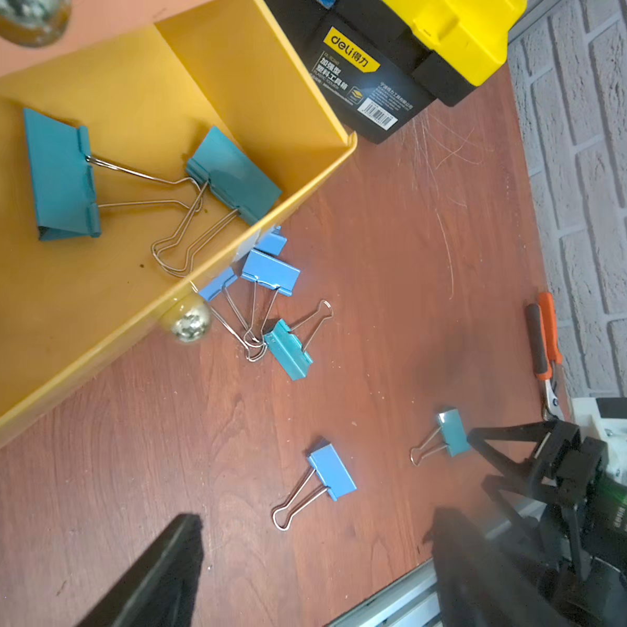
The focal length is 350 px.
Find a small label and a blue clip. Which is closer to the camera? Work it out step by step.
Small label: at (336, 40), depth: about 30.7 cm
Blue clip: at (58, 142), depth: about 16.6 cm
Depths: 16.6 < 30.7
Closer: blue clip
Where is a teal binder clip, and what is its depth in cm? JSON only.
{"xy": [448, 419], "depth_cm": 43.2}
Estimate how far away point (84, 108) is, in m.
0.184
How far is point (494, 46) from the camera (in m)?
0.285
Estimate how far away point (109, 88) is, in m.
0.192
